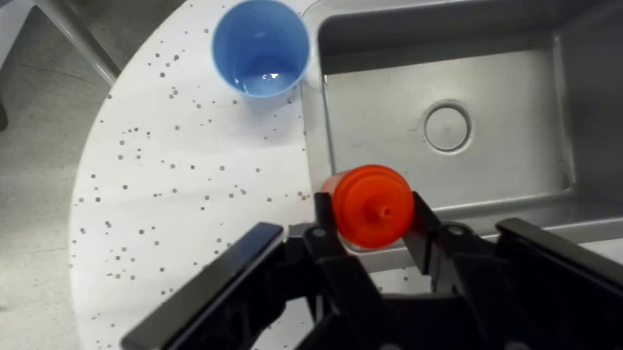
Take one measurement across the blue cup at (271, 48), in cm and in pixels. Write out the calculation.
Actual size ≈ 5.0 cm
Edges: (212, 48), (309, 48)
Size in the image = 309 - 212 = 97 px
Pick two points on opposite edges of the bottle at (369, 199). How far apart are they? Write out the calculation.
Actual size ≈ 3.5 cm
Edges: (356, 167), (388, 244)
Size in the image = √((388 - 356)² + (244 - 167)²) = 83 px
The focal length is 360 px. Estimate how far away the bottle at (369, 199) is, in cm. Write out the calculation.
Depth = focal length × actual size / size in the image = 360 × 3.5 / 83 = 15.2 cm
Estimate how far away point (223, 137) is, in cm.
24.5
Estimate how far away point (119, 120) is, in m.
0.243
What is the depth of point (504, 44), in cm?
30.4
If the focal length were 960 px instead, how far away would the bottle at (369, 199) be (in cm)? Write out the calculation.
Depth = focal length × actual size / size in the image = 960 × 3.5 / 83 = 40.5 cm
